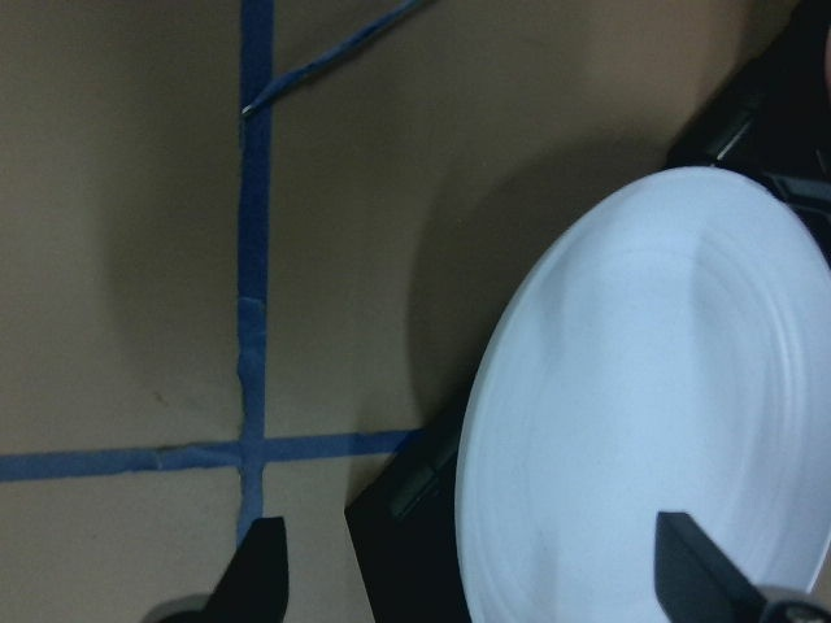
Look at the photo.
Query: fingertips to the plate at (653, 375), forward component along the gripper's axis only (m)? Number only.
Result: 0.084
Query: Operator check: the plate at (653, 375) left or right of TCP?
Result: right
